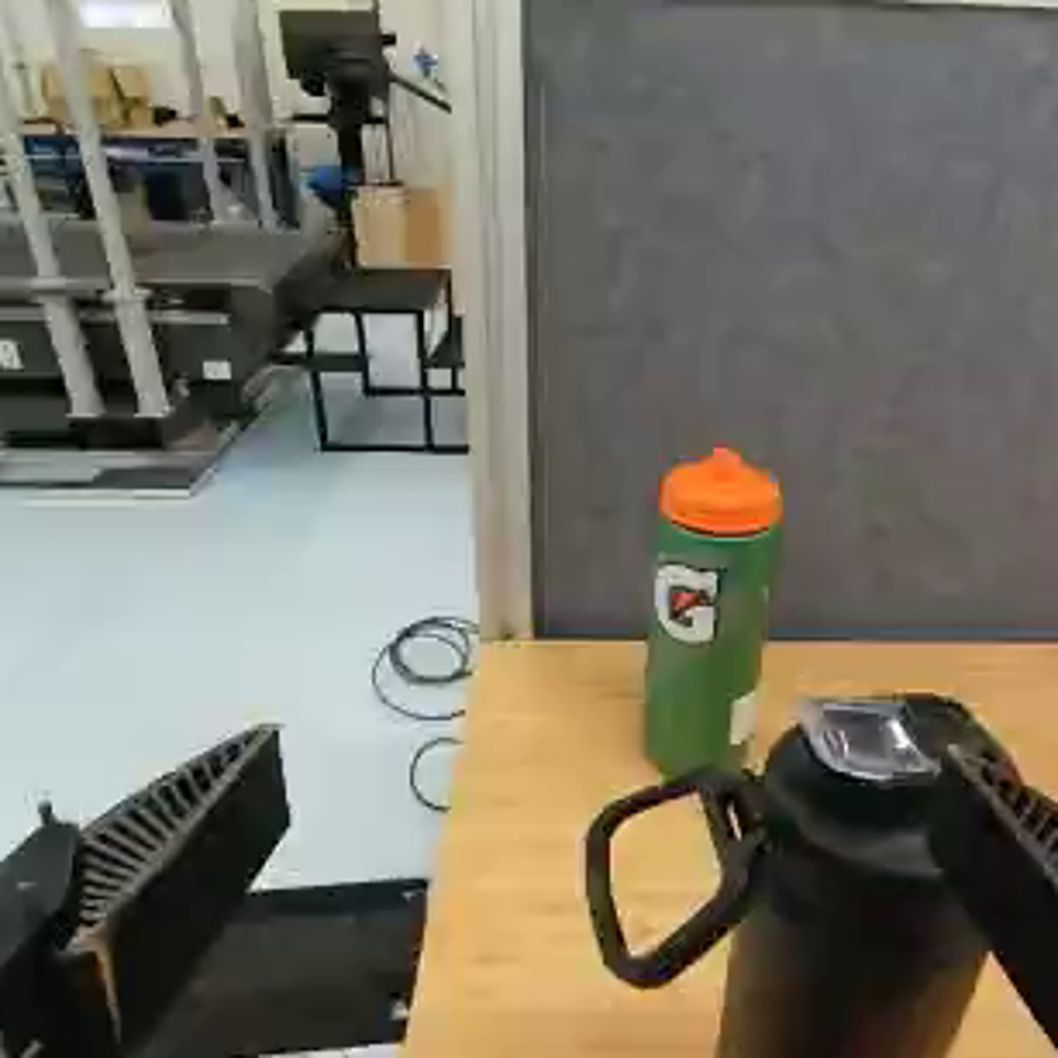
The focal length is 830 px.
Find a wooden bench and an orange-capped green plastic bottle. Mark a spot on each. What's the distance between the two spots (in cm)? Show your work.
Wooden bench: pixel (525, 1004), depth ≈ 40.3 cm
Orange-capped green plastic bottle: pixel (711, 694), depth ≈ 50.2 cm
Gap in the image plane ≈ 17.2 cm
Depth gap = 50.2 − 40.3 = 9.9 cm
Total distance = √(gap in the image plane² + depth gap²) = √(17.2² + 9.9²) = 19.8 cm
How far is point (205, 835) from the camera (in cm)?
14.6
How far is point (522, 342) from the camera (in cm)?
56.2
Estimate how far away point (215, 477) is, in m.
2.58
